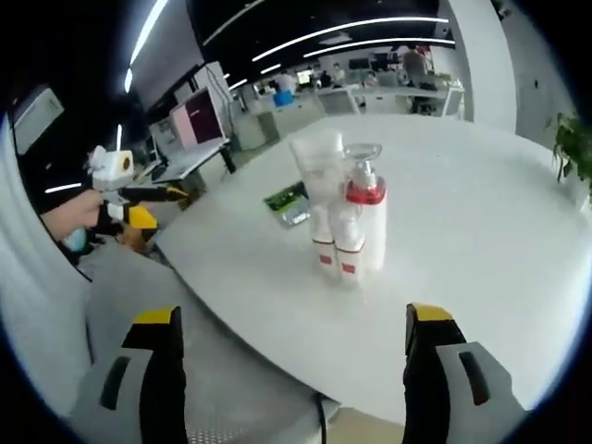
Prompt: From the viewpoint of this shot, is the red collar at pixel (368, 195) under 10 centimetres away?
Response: No.

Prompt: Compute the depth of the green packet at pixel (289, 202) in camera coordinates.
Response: Approximately 44.6 centimetres.

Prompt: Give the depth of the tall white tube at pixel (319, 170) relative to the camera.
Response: Approximately 20.0 centimetres.

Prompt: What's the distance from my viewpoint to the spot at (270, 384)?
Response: Approximately 17.2 centimetres.

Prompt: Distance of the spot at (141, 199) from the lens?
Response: Approximately 28.3 centimetres.

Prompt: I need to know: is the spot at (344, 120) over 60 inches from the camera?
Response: No.

